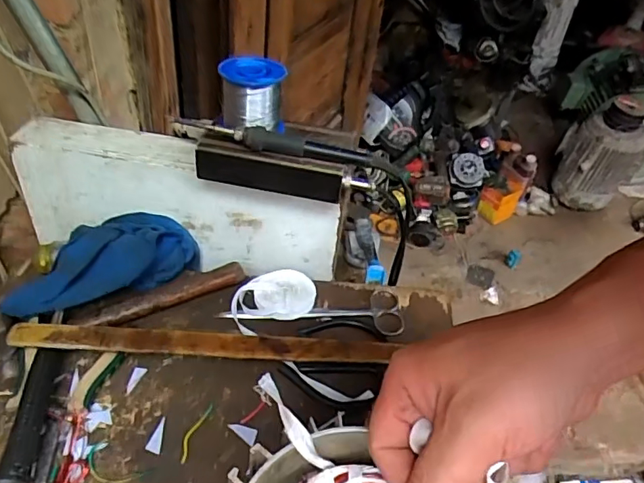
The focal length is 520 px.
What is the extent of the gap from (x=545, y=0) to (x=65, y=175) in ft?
5.07

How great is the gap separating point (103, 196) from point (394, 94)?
1092mm

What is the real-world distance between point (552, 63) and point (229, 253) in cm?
164.6

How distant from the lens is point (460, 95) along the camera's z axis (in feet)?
5.43

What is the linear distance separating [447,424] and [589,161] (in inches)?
61.92

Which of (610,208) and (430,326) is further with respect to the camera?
(610,208)

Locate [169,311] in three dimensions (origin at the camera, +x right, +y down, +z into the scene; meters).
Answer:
(-0.154, 0.070, 0.520)

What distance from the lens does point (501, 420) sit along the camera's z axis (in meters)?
0.21

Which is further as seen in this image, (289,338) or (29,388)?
(289,338)

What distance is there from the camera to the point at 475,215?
65.16 inches

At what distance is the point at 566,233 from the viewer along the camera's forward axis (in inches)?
65.37

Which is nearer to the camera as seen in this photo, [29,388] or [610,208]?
[29,388]

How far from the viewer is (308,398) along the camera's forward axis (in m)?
0.47

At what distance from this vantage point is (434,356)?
24.0 cm

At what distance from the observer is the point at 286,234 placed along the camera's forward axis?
570 mm

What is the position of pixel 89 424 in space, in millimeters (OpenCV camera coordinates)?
(-193, 152, 430)

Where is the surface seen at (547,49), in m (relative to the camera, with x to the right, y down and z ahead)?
(0.759, -0.647, 1.742)

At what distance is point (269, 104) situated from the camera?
49.0 centimetres

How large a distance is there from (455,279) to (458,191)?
0.902 ft

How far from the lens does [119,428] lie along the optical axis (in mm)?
436

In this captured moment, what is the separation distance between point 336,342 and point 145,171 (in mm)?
255

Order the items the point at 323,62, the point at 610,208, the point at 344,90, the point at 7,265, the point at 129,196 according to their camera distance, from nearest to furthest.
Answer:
the point at 129,196 → the point at 7,265 → the point at 323,62 → the point at 344,90 → the point at 610,208

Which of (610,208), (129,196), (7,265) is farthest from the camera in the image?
(610,208)
